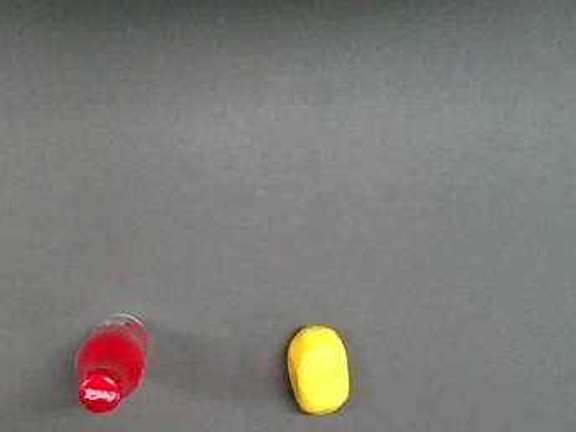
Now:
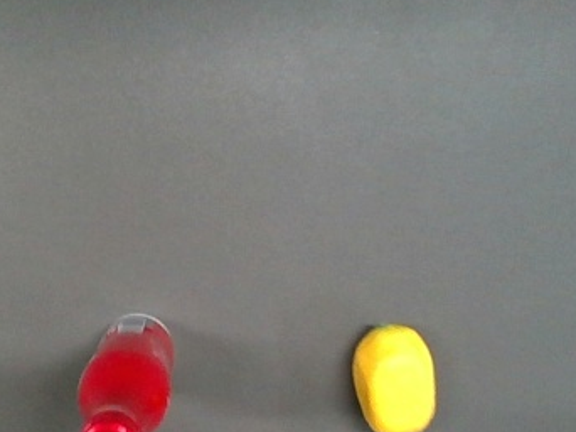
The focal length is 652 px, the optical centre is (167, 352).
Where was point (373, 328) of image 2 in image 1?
[301, 328]
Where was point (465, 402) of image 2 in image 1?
[375, 389]
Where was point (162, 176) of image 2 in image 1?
[142, 208]
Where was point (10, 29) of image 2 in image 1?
[30, 95]
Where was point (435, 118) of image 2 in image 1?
[348, 171]
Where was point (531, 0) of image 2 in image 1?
[416, 88]
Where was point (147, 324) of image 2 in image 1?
[128, 321]
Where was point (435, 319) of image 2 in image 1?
[349, 324]
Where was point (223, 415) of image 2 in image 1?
[186, 396]
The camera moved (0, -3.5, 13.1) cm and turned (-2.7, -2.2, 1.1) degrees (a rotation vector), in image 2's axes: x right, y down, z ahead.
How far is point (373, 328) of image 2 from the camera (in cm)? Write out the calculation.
Same point in image 1: (301, 328)
Lens distortion: small
Corrected for the turn = (301, 328) rotated by (2.7, 2.2, -1.1) degrees = (327, 294)
Shift in x = 327 - 373 = -46 px
Pixels from centre = 327 - 167 = 160 px
Depth = (focal length × move right - pixels from centre × move ahead) / shift = (652 × 0 - 160 × 13.1) / (-46) = (0 - 2096) / (-46) = -2096 / (-46) = 45.6 cm
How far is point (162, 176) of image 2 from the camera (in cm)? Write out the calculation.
Same point in image 1: (142, 208)
Lens distortion: small
Corrected for the turn = (142, 208) rotated by (2.7, 2.2, -1.1) degrees = (164, 176)
Shift in x = 164 - 162 = 2 px, too small to triangulate
Depth ≈ 44.1 cm
